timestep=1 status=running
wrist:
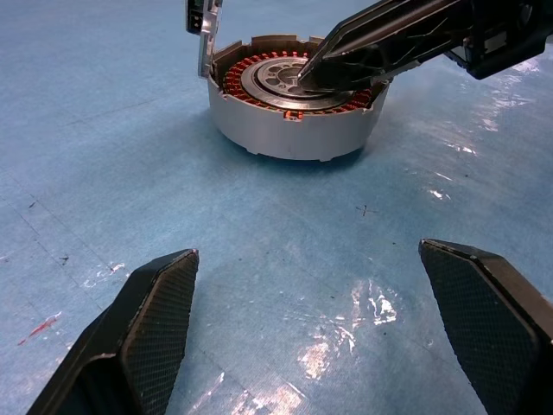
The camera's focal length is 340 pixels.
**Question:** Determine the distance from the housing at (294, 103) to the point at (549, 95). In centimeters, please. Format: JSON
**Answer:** {"result_cm": 23.7}

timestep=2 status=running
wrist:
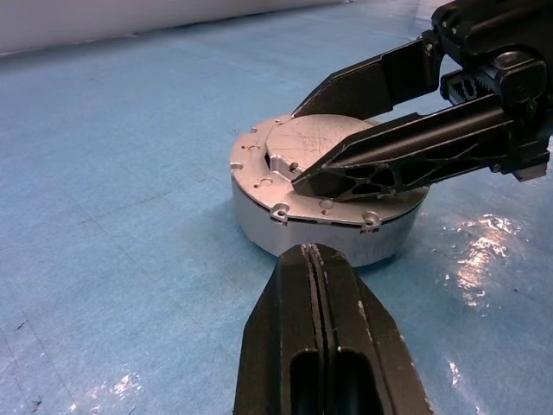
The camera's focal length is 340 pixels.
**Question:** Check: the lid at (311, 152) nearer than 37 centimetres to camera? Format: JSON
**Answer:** {"result": true}

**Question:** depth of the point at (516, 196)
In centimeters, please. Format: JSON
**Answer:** {"result_cm": 21.2}

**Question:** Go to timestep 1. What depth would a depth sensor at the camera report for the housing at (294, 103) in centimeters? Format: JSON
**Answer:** {"result_cm": 15.1}

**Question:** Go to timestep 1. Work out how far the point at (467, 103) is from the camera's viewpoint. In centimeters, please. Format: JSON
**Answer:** {"result_cm": 23.2}

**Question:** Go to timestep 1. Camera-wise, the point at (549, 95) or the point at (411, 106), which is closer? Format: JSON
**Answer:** {"result": "point at (411, 106)"}

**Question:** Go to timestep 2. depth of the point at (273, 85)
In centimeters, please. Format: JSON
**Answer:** {"result_cm": 32.9}

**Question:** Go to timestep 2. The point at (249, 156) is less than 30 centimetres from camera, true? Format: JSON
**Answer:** {"result": true}

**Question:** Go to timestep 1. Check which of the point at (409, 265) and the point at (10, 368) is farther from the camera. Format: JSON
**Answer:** {"result": "point at (409, 265)"}

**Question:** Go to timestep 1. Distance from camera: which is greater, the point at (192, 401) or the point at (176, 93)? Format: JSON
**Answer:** {"result": "point at (176, 93)"}

